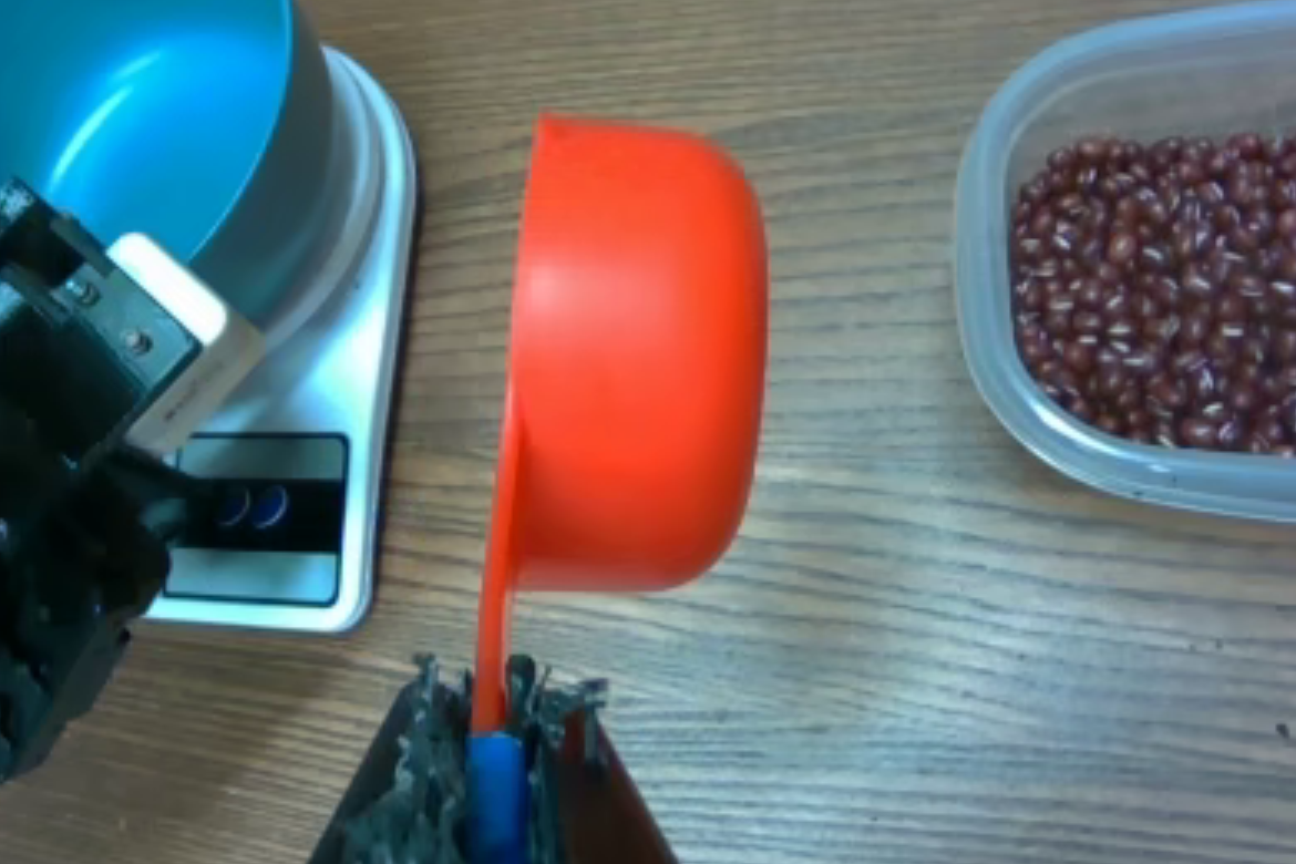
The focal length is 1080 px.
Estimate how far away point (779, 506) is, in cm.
32.0
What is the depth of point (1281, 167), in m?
0.271
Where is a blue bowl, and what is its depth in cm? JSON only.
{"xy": [108, 71], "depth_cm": 39.9}
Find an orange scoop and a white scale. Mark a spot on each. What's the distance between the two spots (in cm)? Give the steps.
Orange scoop: at (639, 307), depth ≈ 10.1 cm
White scale: at (277, 553), depth ≈ 35.1 cm
Offset across the image ≈ 11.5 cm
Depth offset = 35.1 − 10.1 = 25.0 cm
Total distance = √(offset across the image² + depth offset²) = √(11.5² + 25.0²) = 27.5 cm
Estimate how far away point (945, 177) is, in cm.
33.8
